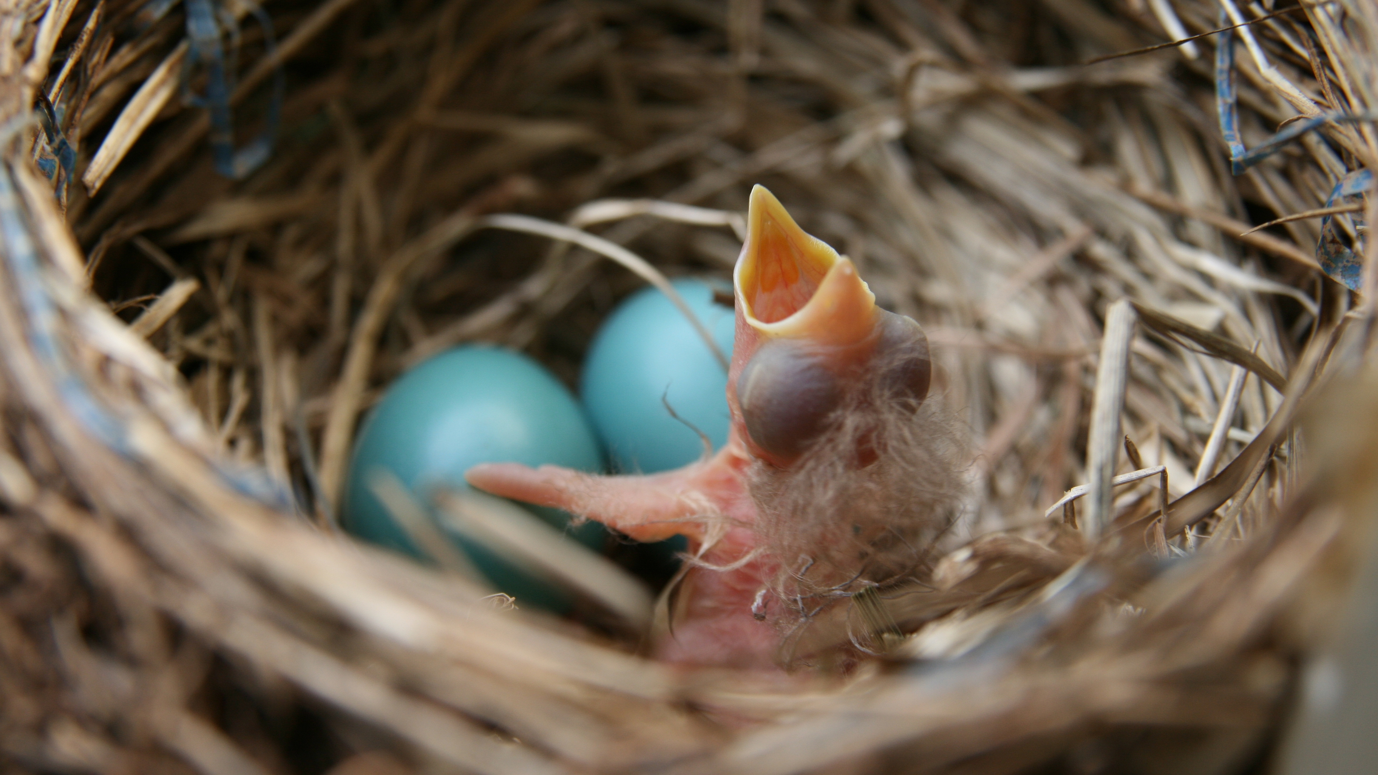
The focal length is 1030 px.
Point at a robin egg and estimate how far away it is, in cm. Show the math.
Pixel: (460, 439)
Edges: (350, 461), (595, 439)
Size in the image = sqrt((595 - 350)^2 + (461 - 439)^2) = 246 px
Physical size: about 2.2 cm
Distance = focal length * physical size / size in the image = 1030 * 2.2 / 246 = 9.2 cm
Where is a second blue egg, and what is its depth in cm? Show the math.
Pixel: (659, 379)
Edges: (635, 471), (684, 280)
Size in the image = sqrt((684 - 635)^2 + (471 - 280)^2) = 197 px
Physical size: about 1.9 cm
Distance = focal length * physical size / size in the image = 1030 * 1.9 / 197 = 9.9 cm
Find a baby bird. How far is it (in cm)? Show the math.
Pixel: (784, 463)
Edges: (677, 661), (871, 294)
Size in the image = sqrt((871 - 677)^2 + (661 - 294)^2) = 415 px
Physical size: about 3.2 cm
Distance = focal length * physical size / size in the image = 1030 * 3.2 / 415 = 7.9 cm
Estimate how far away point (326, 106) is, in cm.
10.6
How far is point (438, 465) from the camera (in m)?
0.091
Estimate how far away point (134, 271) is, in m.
0.091
